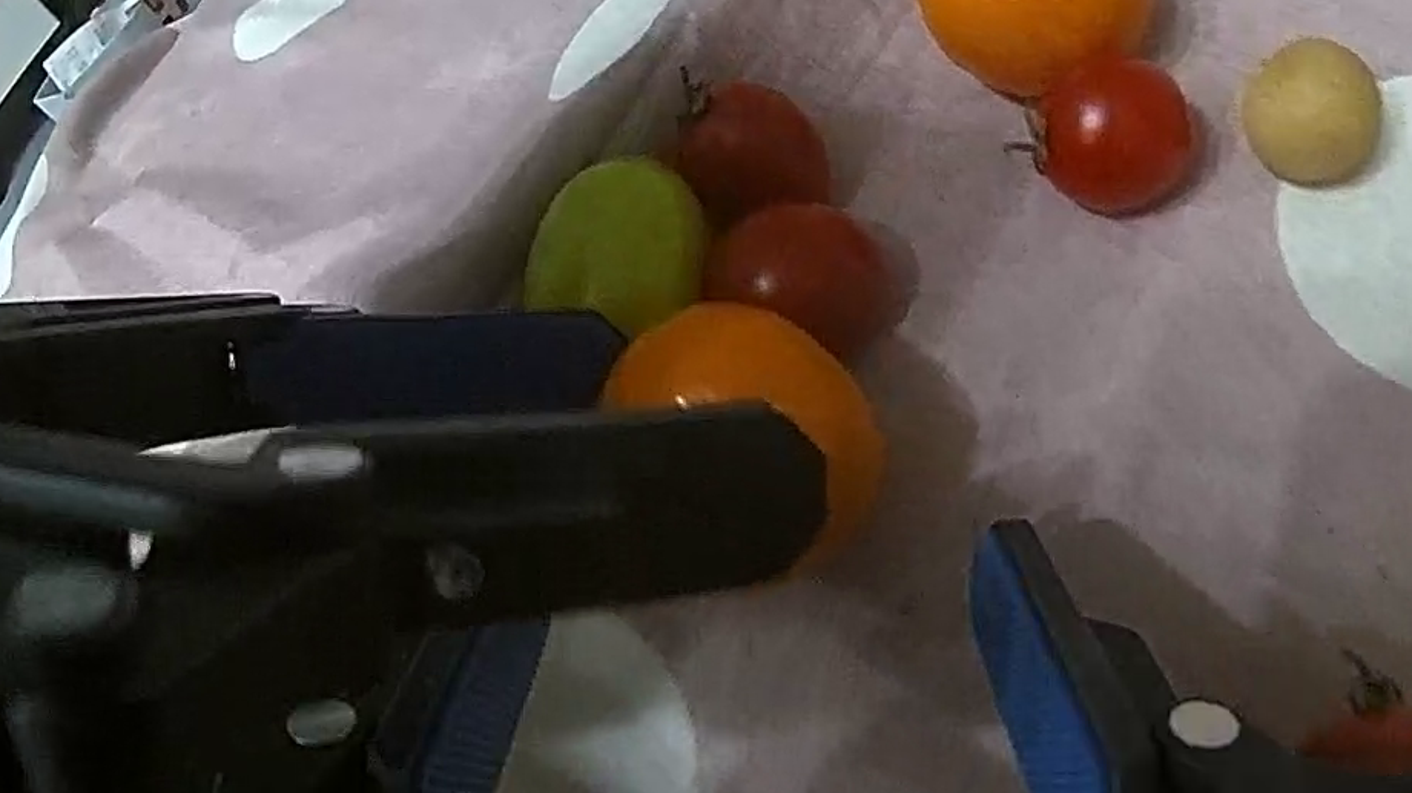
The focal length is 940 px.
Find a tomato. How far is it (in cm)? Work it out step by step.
Position in the image: (809, 266)
Edges: (728, 234), (898, 310)
Size in the image = √((898 - 728)² + (310 - 234)²) = 186 px
True size ≈ 3.2 cm
Depth = focal length · true size / size in the image = 940 · 3.2 / 186 = 16.2 cm
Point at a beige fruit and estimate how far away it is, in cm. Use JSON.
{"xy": [1313, 106], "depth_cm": 14.1}
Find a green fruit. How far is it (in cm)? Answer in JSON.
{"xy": [622, 238], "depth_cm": 16.2}
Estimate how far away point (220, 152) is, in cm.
29.1
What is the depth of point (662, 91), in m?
0.187
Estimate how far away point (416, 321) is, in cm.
13.6
